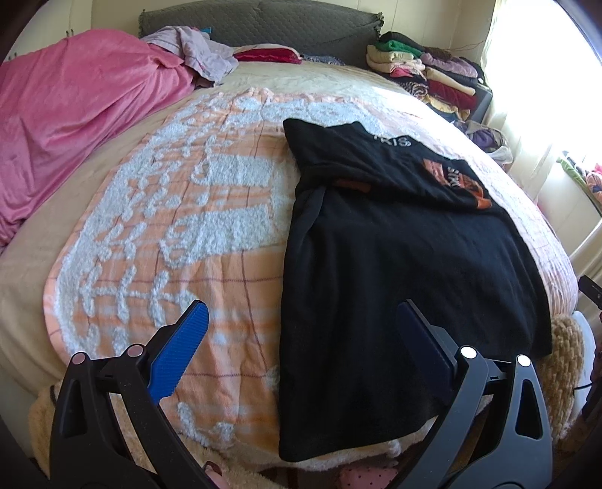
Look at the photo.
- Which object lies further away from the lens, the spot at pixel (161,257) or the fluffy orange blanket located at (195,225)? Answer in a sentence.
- Comparing the spot at pixel (161,257) with the fluffy orange blanket located at (195,225), the object at greater depth is the fluffy orange blanket located at (195,225).
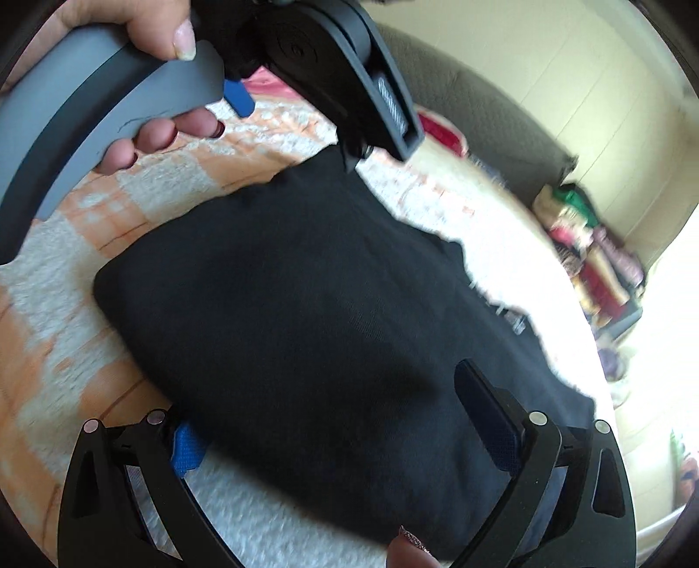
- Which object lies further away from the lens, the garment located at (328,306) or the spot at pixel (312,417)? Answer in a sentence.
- Comparing the garment located at (328,306) with the spot at pixel (312,417), the object at greater depth is the garment located at (328,306).
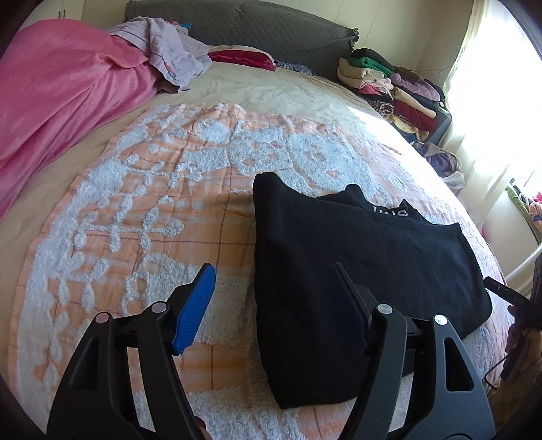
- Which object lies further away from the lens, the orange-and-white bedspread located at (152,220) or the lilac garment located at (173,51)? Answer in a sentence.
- Comparing the orange-and-white bedspread located at (152,220) with the lilac garment located at (173,51), the object at greater depth is the lilac garment.
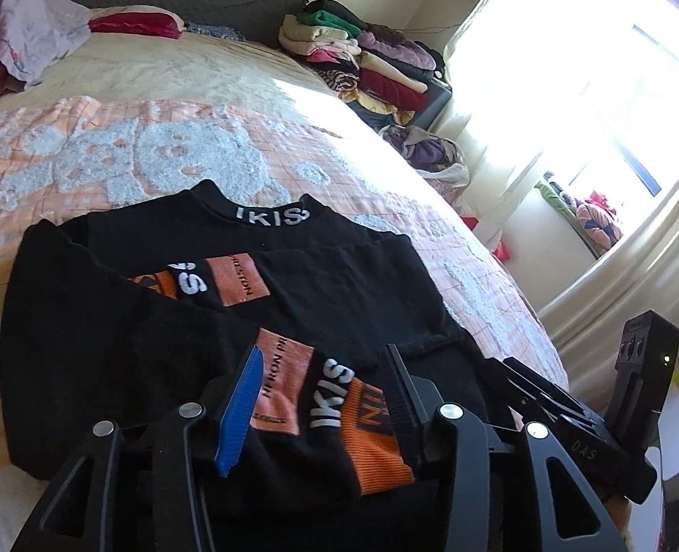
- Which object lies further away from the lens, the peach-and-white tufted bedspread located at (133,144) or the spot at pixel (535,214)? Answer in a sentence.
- Comparing the peach-and-white tufted bedspread located at (133,144) with the spot at pixel (535,214), the object at greater depth is the spot at pixel (535,214).
